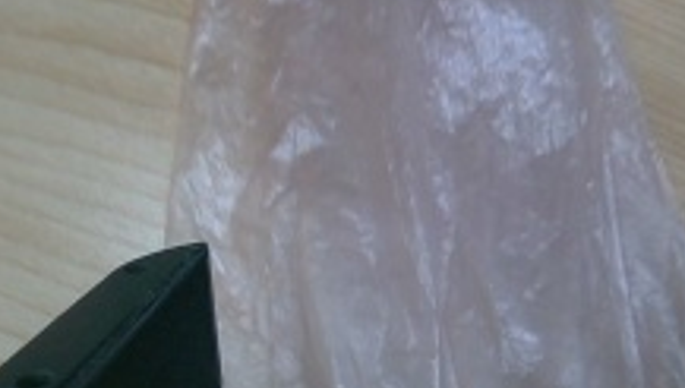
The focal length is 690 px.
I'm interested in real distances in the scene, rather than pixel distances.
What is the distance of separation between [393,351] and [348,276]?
1.6 centimetres

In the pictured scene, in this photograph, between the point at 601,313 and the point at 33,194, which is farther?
the point at 33,194

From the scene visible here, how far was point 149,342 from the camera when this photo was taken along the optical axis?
0.076 m

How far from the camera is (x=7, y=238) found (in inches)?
5.34

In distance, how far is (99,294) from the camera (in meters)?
0.081

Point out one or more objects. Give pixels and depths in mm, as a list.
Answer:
- bag [462, 266]: 124 mm

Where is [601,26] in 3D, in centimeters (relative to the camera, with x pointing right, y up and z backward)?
(5.9, 3.8, -15.3)

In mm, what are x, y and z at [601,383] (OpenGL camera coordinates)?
(45, -33, -114)

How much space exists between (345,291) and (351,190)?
2.1 centimetres

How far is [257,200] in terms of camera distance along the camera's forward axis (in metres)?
0.136

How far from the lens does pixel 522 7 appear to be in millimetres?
154

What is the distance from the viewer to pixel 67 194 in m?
0.140

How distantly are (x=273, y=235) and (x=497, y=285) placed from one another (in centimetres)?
4.3

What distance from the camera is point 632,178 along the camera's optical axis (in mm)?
133

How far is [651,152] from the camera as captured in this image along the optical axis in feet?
0.447

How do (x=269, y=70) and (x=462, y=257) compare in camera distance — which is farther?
(x=269, y=70)
